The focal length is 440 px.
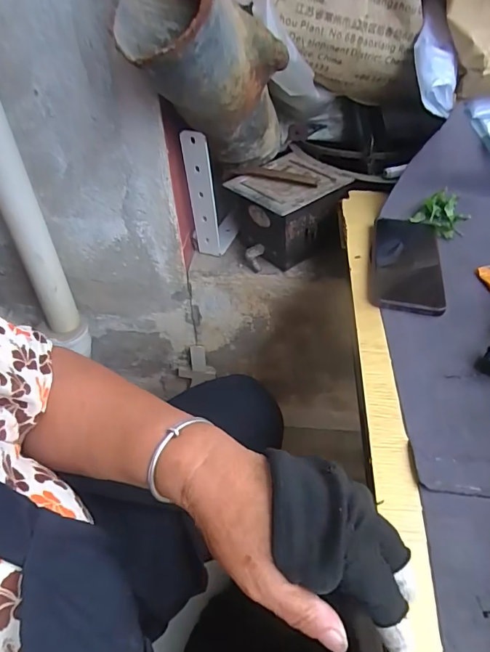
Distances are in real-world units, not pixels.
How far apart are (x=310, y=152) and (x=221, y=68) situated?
300 mm

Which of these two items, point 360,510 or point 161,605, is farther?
point 161,605

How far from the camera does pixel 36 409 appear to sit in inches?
11.84

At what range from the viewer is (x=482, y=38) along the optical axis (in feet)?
1.798

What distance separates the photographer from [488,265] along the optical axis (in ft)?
1.733

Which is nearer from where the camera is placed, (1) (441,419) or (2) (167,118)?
(1) (441,419)

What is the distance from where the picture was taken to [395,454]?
1.176 ft

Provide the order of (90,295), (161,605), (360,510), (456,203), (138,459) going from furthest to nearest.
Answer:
(90,295) > (456,203) > (161,605) > (138,459) > (360,510)

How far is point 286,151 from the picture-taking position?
726 mm

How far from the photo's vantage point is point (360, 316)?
46.8 cm

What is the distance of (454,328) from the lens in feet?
1.479

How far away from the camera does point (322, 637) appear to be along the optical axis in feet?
0.791

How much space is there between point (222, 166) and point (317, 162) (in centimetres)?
14.7

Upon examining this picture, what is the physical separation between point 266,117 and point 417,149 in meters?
0.202

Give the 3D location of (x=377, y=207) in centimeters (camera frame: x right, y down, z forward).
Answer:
(18.3, -16.4, 61.0)

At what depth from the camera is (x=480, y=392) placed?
405mm

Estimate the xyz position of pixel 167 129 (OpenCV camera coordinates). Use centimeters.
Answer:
(-9.9, -25.2, 56.8)

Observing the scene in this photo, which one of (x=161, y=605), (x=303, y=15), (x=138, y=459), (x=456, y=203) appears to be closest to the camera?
(x=138, y=459)

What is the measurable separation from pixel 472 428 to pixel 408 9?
0.505m

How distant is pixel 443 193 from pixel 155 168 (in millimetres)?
385

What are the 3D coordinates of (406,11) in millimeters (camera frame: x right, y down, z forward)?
(199, -386, 544)

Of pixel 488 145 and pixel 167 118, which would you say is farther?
pixel 488 145

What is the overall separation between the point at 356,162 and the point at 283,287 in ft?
0.709
